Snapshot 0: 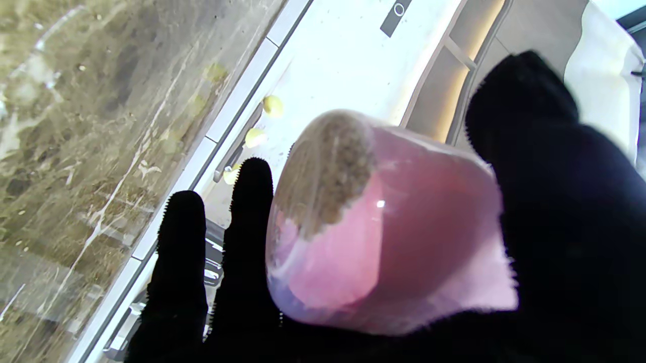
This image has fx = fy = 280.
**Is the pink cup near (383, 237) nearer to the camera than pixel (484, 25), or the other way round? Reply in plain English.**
The pink cup near (383, 237).

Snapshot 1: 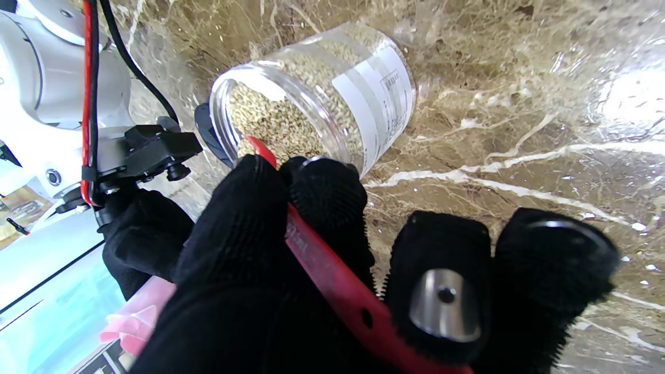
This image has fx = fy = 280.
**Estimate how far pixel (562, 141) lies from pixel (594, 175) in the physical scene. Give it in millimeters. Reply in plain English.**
26 mm

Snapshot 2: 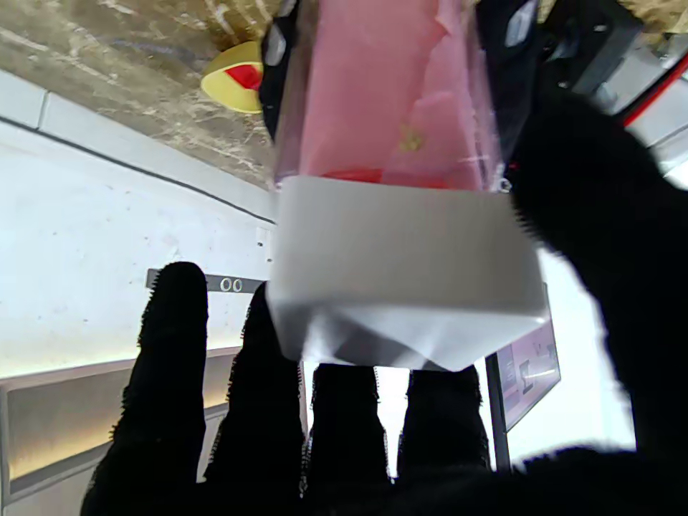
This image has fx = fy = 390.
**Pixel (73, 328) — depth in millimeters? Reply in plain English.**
Pixel (73, 328) sits about 567 mm away.

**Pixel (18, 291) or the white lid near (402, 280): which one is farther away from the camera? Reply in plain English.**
Looks like pixel (18, 291).

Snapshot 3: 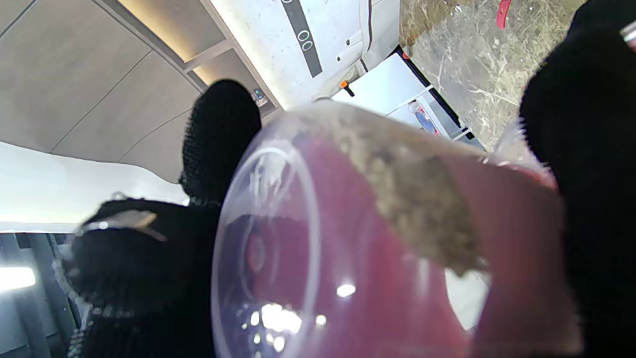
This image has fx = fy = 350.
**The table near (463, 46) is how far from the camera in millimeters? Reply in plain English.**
Maybe 837 mm.

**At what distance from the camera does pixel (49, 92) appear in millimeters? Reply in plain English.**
I'd say 738 mm.

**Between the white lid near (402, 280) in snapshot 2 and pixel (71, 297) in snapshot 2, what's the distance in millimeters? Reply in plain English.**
I'd say 635 mm.

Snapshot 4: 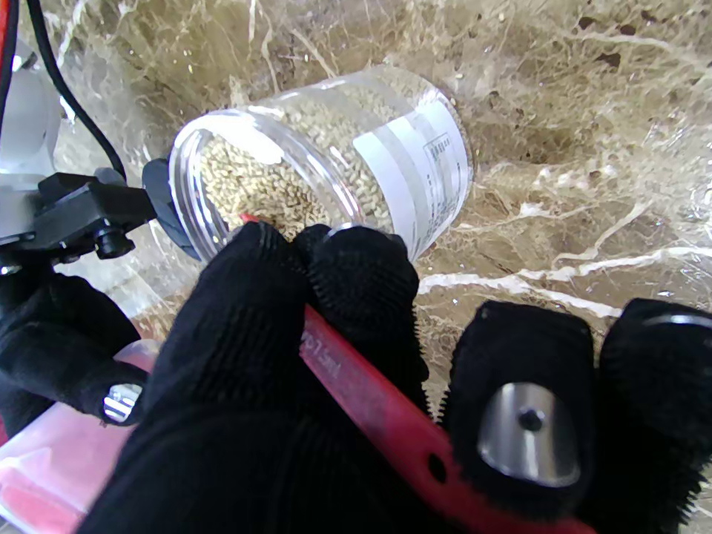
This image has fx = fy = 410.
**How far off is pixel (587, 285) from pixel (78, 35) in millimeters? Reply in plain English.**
Around 375 mm, point to point.

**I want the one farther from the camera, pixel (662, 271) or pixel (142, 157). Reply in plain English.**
Probably pixel (142, 157).

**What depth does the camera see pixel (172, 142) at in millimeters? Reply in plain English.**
302 mm or so.

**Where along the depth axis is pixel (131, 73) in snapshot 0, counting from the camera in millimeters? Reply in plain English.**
The depth is 170 mm.

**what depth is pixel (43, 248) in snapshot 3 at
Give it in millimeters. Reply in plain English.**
It's about 2826 mm away.

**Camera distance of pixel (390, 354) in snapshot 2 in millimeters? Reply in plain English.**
Somewhere near 98 mm.

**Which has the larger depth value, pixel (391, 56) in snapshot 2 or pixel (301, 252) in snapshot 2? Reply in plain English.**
My answer is pixel (391, 56) in snapshot 2.

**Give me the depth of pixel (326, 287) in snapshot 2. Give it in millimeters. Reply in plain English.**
It's roughly 75 mm from the lens.

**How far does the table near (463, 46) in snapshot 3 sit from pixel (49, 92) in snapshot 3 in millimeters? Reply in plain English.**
Just about 950 mm.

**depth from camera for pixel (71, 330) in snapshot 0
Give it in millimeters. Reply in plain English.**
Roughly 324 mm.

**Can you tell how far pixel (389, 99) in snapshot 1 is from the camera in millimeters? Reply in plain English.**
Somewhere near 146 mm.

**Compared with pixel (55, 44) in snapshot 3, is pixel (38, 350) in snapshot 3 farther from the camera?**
yes

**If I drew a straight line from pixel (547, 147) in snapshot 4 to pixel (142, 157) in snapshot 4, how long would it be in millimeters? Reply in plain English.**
That's roughly 311 mm.

